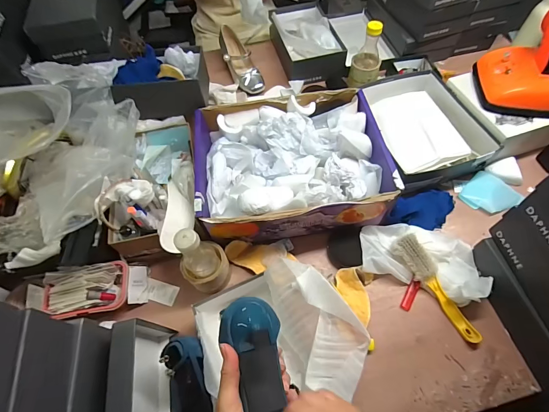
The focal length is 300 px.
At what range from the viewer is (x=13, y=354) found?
1.114 feet

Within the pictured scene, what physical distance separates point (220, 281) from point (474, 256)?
0.524 m

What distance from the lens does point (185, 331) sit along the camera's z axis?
60.9 cm

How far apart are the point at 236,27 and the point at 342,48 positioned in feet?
1.528

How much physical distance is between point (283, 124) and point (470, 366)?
0.609m

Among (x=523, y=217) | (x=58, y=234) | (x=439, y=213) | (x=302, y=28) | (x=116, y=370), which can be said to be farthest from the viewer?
(x=302, y=28)

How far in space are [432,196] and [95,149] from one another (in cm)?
73.4

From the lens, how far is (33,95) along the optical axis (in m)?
0.608

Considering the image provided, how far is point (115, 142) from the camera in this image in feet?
2.158

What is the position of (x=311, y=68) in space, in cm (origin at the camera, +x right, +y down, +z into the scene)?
(11.2, -41.7, 92.7)

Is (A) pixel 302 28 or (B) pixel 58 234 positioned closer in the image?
(B) pixel 58 234

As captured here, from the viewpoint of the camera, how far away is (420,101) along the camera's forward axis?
818 mm

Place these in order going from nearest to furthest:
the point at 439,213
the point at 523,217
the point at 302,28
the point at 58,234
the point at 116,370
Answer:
the point at 116,370, the point at 523,217, the point at 58,234, the point at 439,213, the point at 302,28

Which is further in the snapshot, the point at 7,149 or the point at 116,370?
the point at 7,149

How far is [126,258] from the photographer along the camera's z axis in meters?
0.650

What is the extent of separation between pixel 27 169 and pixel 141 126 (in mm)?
247

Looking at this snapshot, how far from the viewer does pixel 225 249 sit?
64.3 cm

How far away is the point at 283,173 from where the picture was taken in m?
0.698

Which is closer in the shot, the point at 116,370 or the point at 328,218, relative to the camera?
the point at 116,370

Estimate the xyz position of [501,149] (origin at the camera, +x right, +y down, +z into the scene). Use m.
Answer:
(0.519, -0.130, 0.690)

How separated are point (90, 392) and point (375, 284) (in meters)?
0.529

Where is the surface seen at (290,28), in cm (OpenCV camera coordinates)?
(5.5, -59.0, 101.7)

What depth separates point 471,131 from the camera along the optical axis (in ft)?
2.444
